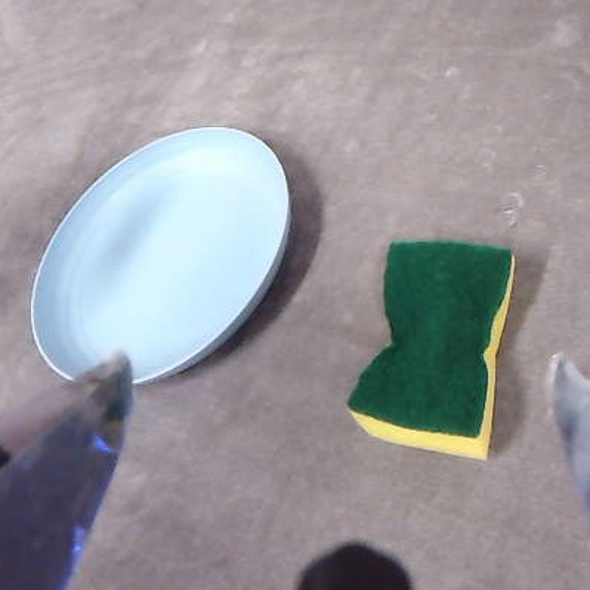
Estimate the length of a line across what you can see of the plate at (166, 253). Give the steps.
Physical size ≈ 20.2 cm
Edge pixels: (53, 368), (269, 151)
Size in pixels = √((269 - 53)² + (368 - 151)²) = 306 px
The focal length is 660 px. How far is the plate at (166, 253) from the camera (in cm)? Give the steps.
Depth = focal length × physical size / size in pixels = 660 × 20.2 / 306 = 43.6 cm
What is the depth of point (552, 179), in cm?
38.6
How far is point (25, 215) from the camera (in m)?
0.57
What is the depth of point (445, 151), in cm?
42.9
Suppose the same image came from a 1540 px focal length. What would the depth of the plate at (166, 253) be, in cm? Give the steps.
Depth = focal length × physical size / size in pixels = 1540 × 20.2 / 306 = 101.7 cm
